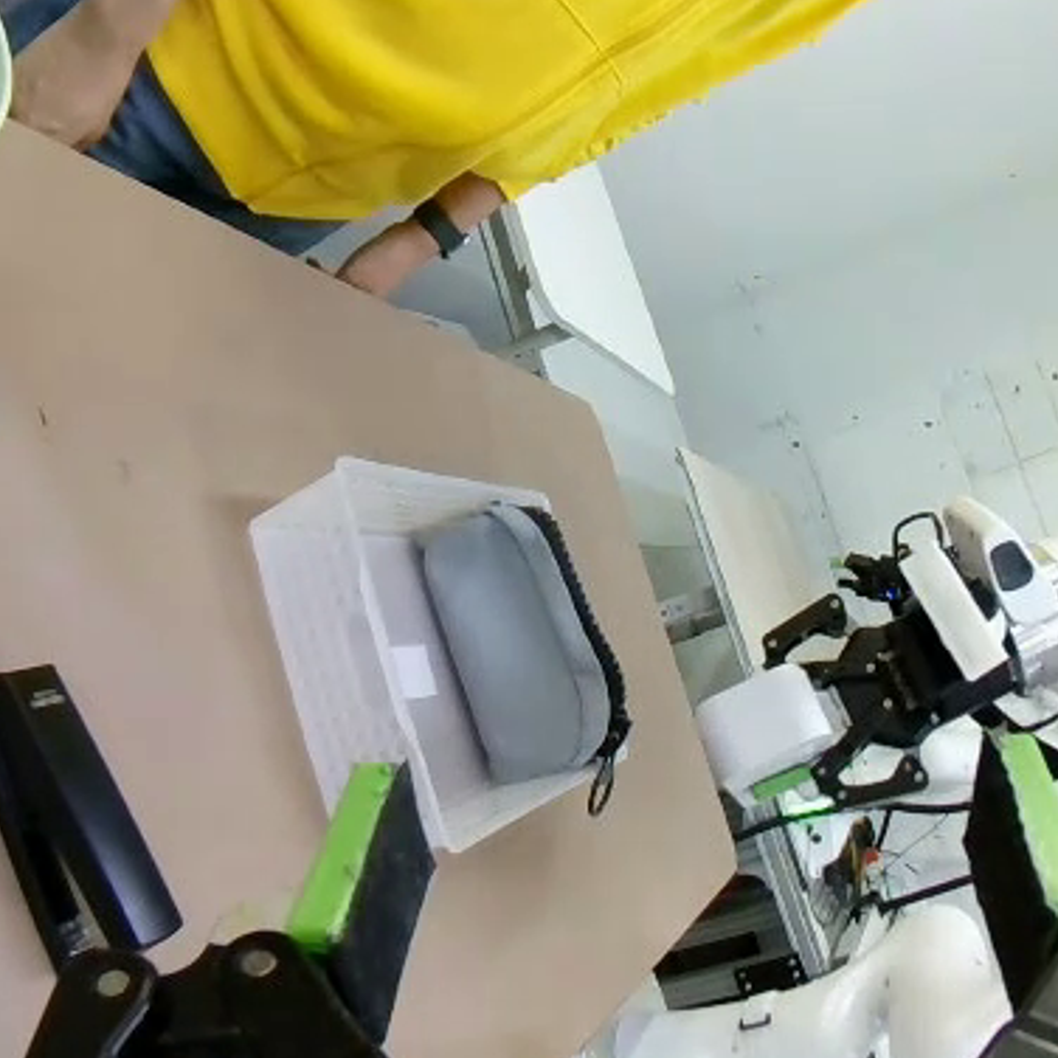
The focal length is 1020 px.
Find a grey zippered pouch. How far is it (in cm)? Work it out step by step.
Pixel: (516, 671)
Edges: (480, 511), (571, 772)
Size in the image = sqrt((571 - 480)^2 + (772 - 511)^2) = 276 px
True size ≈ 18.8 cm
Depth = focal length * true size / size in the image = 1020 * 18.8 / 276 = 69.5 cm
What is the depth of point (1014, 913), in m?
0.107
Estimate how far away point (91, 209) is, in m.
0.501
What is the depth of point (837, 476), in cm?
364.2
